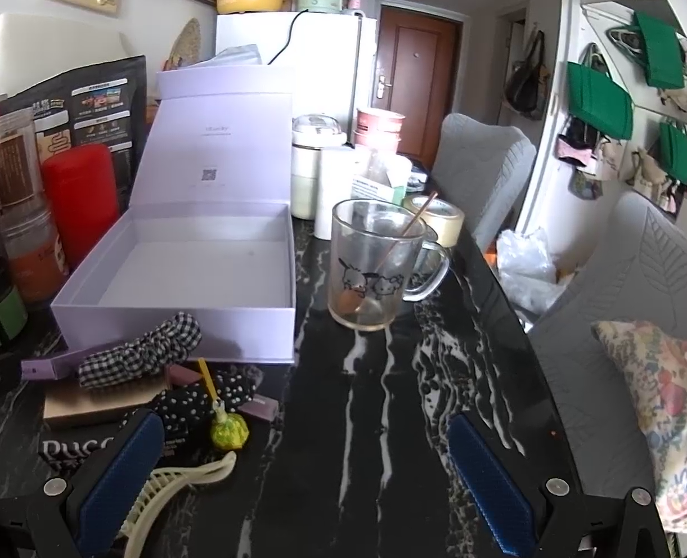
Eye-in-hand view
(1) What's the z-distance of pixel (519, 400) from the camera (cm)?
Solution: 29
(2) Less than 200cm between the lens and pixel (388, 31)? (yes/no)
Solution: no
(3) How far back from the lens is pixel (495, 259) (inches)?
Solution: 72
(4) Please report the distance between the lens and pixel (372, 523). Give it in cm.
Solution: 18
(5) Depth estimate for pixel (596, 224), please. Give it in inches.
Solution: 67
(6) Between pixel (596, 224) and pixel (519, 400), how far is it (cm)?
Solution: 205
